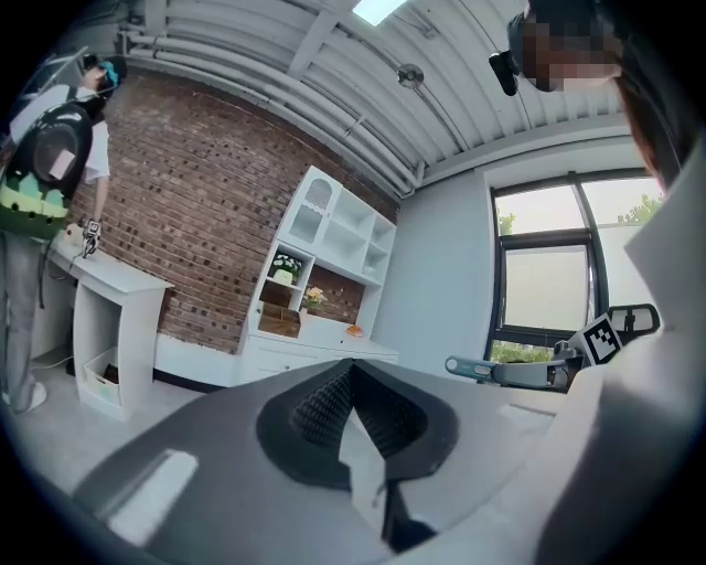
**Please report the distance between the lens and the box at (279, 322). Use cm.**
That's 71.9 cm.

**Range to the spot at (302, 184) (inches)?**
That's 42.9 in.

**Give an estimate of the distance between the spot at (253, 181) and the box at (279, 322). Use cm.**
120.5 cm

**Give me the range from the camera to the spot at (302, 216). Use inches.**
Somewhere near 43.7 in.

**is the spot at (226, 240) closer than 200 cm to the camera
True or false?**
True

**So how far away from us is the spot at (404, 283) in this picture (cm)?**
I'd estimate 180.1 cm.

